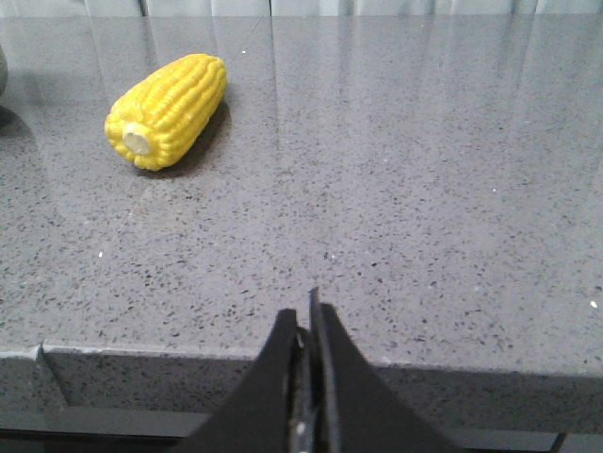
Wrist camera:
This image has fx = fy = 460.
Pixel x=35, y=237 is at a depth of 246 millimeters.
Seen from the camera, pixel x=573, y=169 lies at a depth of 296 millimeters.
Of the pair pixel x=409, y=275 and pixel x=439, y=84, the one farther out is pixel x=439, y=84.
The camera's distance to pixel x=587, y=110 comes out to 376 millimeters.
Between pixel x=545, y=358 and pixel x=458, y=171, the one that lies farther from the camera is pixel x=458, y=171.
